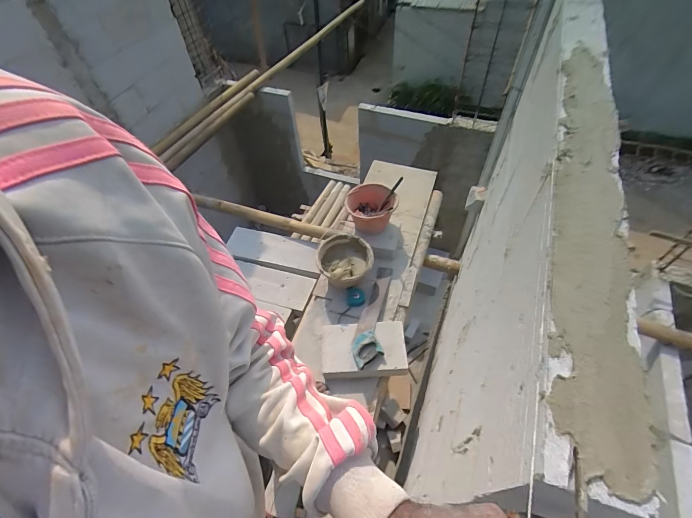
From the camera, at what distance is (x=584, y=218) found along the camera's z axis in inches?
15.33

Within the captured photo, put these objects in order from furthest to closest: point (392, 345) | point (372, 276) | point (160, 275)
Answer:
point (372, 276)
point (392, 345)
point (160, 275)

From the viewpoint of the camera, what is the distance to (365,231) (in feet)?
5.908

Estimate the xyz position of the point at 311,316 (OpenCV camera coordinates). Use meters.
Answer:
(-0.155, 0.259, 1.573)

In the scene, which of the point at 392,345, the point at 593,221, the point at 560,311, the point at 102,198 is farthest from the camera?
the point at 392,345

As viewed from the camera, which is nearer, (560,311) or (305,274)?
(560,311)

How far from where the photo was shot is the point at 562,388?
0.283m

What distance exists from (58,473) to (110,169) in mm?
125

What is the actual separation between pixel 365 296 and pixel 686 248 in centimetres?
160.6

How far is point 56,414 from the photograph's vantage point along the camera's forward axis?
0.382 ft

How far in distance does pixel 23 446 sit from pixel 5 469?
0.033 feet

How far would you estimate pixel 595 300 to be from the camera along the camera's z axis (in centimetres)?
32.7

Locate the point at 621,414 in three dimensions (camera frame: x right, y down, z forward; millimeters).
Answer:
(210, 119, 267)

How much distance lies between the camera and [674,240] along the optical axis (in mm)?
1716

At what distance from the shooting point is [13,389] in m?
0.112

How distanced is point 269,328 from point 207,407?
0.433ft

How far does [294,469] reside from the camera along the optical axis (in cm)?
29.5

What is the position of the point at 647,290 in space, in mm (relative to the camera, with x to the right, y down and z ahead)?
(1526, 162, 1771)

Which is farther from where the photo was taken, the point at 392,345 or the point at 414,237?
the point at 414,237

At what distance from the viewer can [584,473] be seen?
0.247 metres

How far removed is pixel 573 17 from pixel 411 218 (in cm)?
116.6

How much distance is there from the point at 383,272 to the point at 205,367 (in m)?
1.448

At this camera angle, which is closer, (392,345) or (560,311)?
(560,311)
